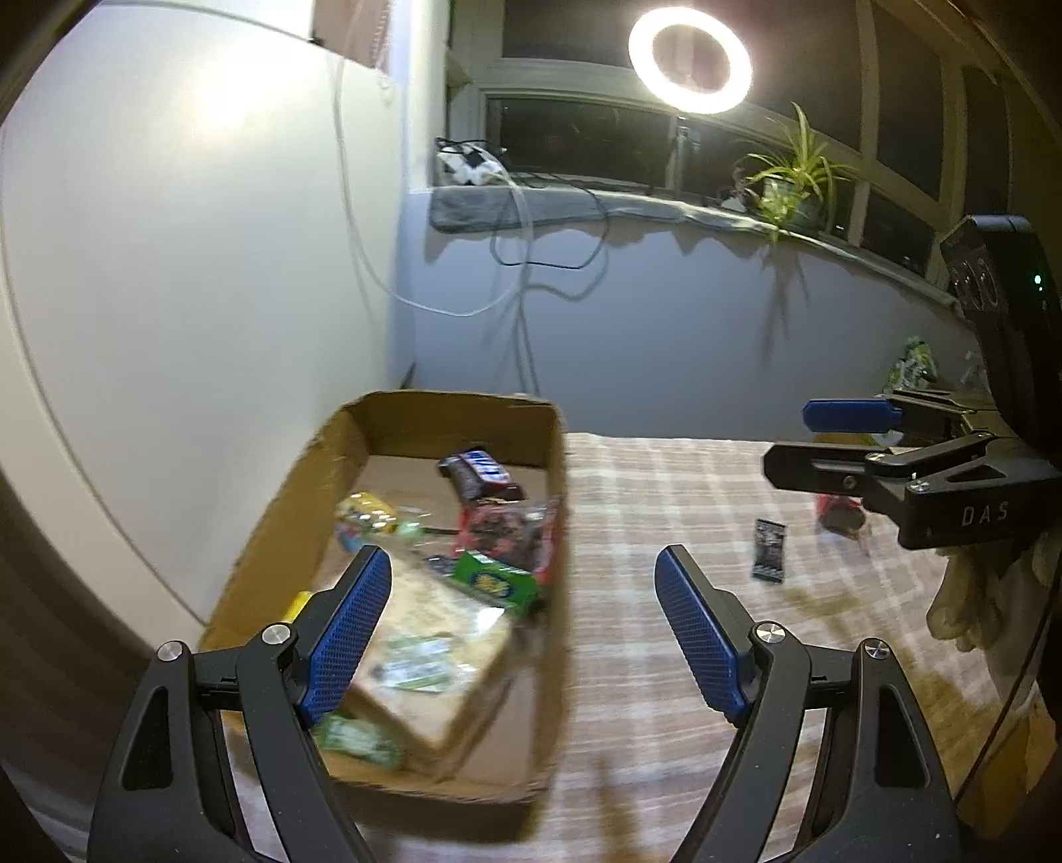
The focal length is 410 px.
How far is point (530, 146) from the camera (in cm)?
106.5
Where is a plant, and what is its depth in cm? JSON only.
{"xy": [802, 175], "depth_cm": 50.7}
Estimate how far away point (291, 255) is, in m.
0.29
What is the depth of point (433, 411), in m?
0.31
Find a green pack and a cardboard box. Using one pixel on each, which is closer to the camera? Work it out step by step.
Green pack: pixel (510, 585), depth ≈ 19.8 cm
Cardboard box: pixel (378, 439), depth ≈ 32.3 cm
Compare the depths: 19.8 < 32.3
Closer: green pack
